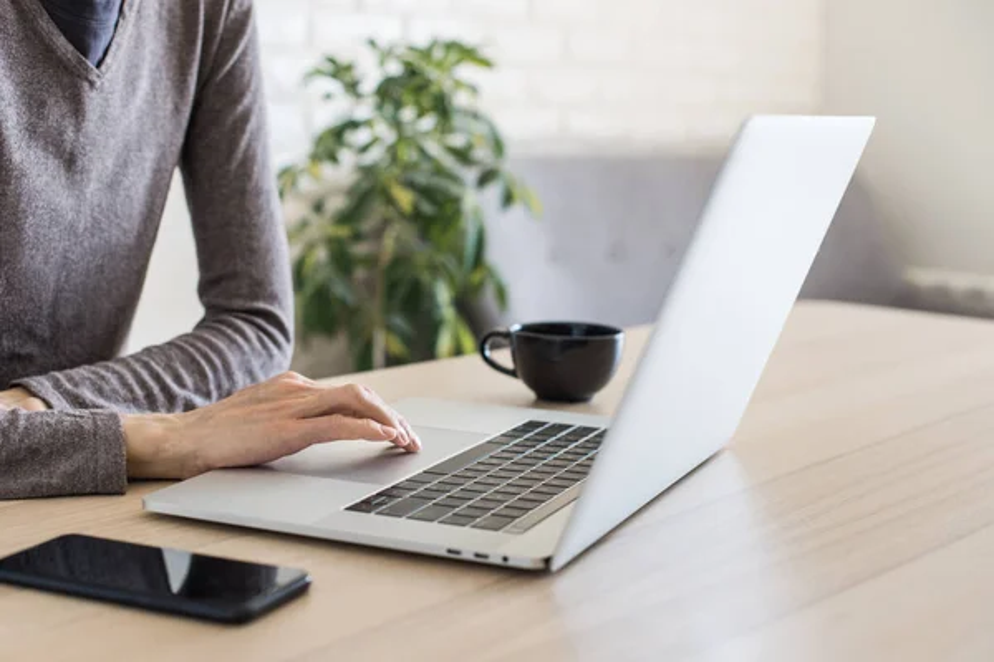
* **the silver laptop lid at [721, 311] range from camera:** 1.1 m
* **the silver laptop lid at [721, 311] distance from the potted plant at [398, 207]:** 1.8 m
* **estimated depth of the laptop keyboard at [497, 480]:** 1.2 m
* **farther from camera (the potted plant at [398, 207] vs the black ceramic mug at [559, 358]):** The potted plant
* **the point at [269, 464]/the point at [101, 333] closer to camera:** The point at [269, 464]
